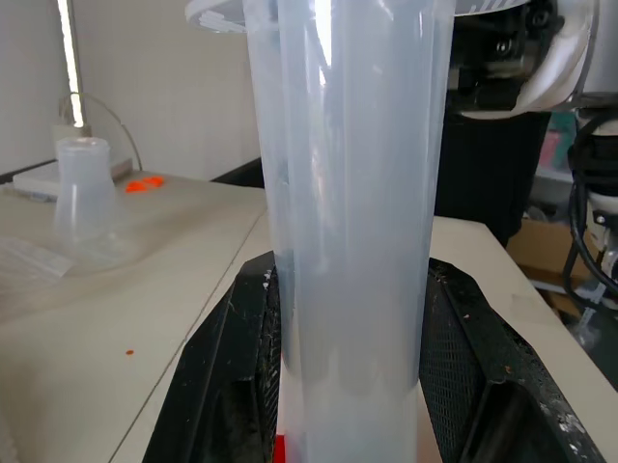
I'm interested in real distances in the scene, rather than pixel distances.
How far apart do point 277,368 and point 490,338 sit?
4.3 centimetres

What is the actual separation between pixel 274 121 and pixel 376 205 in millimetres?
25

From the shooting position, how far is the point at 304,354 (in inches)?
3.33

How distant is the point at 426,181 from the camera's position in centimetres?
7.3

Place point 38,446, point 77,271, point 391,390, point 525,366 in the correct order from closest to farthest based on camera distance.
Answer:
point 525,366 → point 391,390 → point 38,446 → point 77,271

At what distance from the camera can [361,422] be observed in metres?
0.087

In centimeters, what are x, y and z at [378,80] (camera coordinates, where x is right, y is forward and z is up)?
(1.2, 6.4, 2.6)

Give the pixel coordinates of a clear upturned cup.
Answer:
(85,193)

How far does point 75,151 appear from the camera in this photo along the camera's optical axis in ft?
1.267

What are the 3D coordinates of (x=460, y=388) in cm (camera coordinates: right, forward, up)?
(2.7, 6.6, -2.7)

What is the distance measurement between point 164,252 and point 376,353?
0.422m

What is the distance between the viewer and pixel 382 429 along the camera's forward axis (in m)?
0.089

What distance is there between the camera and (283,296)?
83 mm

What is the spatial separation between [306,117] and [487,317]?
4.8 cm

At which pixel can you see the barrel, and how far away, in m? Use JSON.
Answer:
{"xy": [352, 193], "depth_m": 0.070}

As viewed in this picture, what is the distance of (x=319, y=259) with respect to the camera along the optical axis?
0.246 ft

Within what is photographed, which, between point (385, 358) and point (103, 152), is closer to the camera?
point (385, 358)

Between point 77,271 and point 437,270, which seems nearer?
point 437,270

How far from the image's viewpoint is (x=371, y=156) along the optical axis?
0.068 meters
